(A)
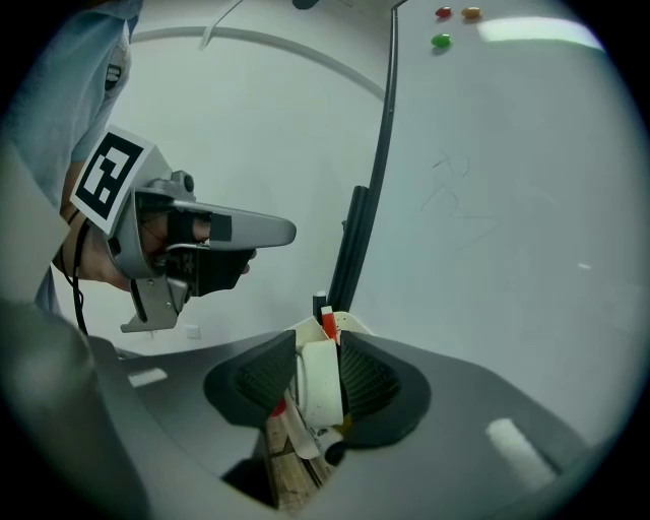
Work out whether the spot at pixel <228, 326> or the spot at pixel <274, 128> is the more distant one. the spot at pixel <228, 326>
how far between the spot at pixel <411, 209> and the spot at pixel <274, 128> 80.7 cm
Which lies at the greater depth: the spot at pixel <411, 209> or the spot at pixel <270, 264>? the spot at pixel <270, 264>
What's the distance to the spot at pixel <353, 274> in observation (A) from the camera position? 19.6 cm
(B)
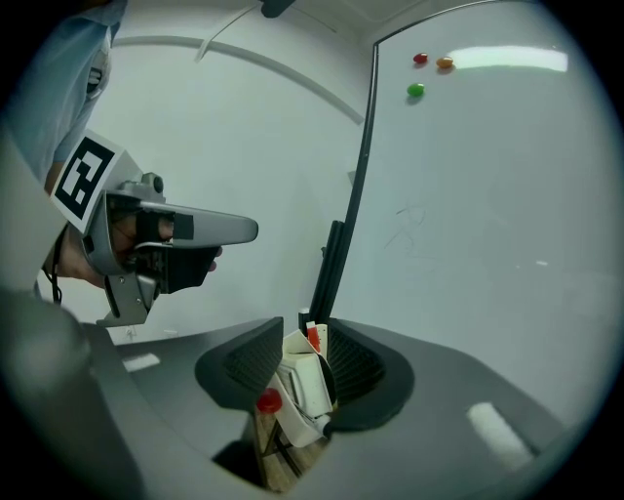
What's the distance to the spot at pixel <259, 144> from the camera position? 66.2 cm
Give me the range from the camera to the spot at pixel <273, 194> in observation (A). 68.3 cm
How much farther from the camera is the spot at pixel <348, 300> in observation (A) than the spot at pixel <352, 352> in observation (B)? 12.9 cm
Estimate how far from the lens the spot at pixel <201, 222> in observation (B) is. 9.9 cm
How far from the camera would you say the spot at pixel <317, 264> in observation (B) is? 96.1 cm
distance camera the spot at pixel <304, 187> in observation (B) 83.0 cm
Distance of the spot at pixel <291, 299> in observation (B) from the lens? 90.4 cm
